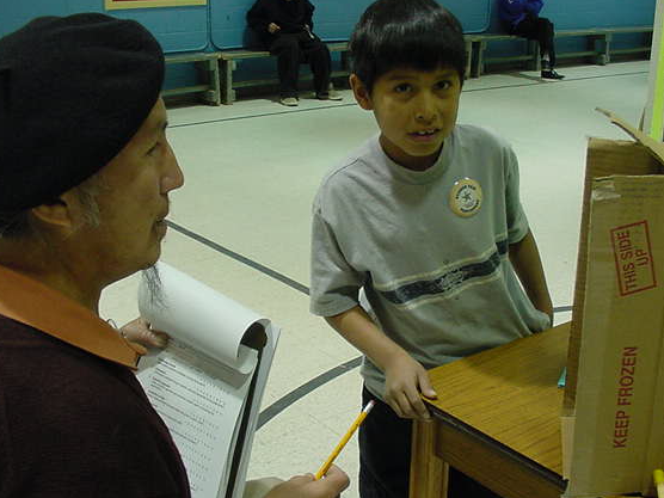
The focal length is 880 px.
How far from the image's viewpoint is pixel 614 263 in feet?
2.90

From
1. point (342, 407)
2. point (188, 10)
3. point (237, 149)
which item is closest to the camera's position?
point (342, 407)

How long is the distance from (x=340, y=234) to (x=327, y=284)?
81 mm

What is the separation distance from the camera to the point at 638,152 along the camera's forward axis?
0.99 m

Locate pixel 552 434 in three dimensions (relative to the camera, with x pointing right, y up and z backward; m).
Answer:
(0.28, -0.24, -1.13)

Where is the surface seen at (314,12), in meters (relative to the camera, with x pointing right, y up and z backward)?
(-0.15, 2.02, -7.50)

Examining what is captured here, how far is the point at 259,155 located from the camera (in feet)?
17.2

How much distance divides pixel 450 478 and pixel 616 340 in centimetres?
64

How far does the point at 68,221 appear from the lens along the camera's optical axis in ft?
2.63

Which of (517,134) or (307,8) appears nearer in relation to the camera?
(517,134)

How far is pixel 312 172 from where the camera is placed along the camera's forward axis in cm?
487

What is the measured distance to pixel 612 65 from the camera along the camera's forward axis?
9.45 metres

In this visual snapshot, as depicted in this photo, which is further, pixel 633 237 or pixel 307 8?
pixel 307 8

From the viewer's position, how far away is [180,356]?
45.9 inches

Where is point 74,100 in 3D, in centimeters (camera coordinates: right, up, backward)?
(-22, 12, -74)

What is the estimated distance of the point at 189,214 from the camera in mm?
4164

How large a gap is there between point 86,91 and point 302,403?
1.83 meters

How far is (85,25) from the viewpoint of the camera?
79cm

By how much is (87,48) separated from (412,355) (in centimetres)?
81

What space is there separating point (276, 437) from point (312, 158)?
9.98 ft

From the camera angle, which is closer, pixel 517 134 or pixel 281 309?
pixel 281 309

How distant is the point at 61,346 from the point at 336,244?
680 mm

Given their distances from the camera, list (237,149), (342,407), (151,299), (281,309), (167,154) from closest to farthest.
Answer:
1. (167,154)
2. (151,299)
3. (342,407)
4. (281,309)
5. (237,149)
